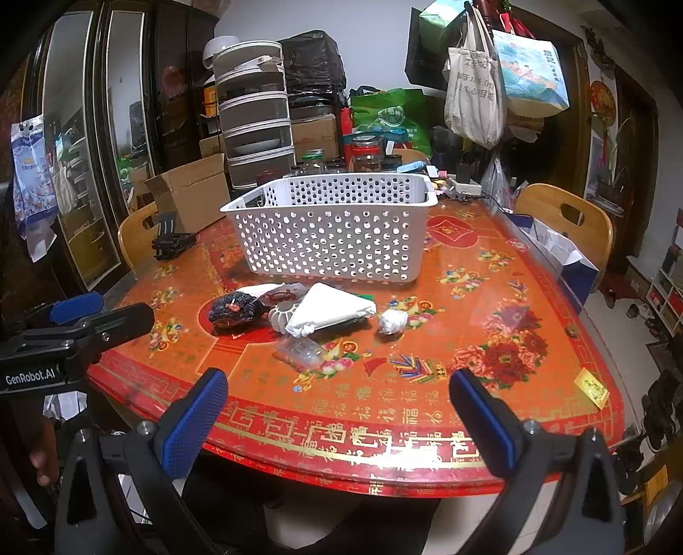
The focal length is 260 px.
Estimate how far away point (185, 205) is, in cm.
59.6
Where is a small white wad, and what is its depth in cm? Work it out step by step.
Location: (394, 321)
Opposite edges: (392, 335), (393, 309)
Size in the image = √((393 − 392)² + (335 − 309)²) = 26 px
Real size ≈ 2.9 cm
Depth = focal length × real size / size in the image = 260 × 2.9 / 26 = 29.0 cm
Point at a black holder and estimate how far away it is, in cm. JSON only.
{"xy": [171, 239], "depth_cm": 52.4}
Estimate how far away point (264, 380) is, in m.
0.258
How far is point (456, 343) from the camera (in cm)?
27.2
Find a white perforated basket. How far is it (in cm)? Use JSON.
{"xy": [333, 231], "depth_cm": 32.3}
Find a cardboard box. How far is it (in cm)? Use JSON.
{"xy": [192, 192], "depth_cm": 60.7}
